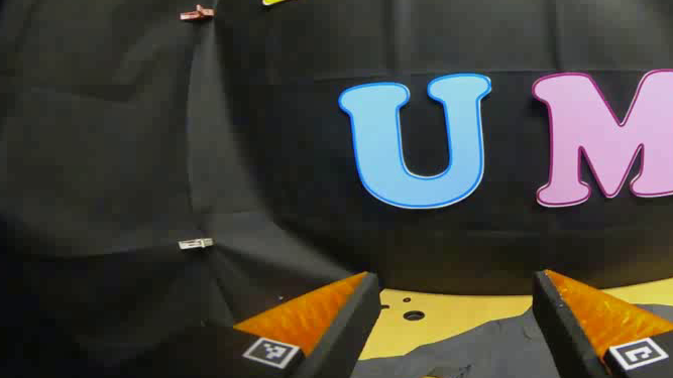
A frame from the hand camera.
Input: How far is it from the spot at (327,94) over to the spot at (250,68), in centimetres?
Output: 26.5
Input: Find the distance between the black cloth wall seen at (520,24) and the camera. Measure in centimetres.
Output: 49.2
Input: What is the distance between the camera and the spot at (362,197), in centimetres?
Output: 78.1
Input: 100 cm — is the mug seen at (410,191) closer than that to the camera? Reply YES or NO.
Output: Not in view.
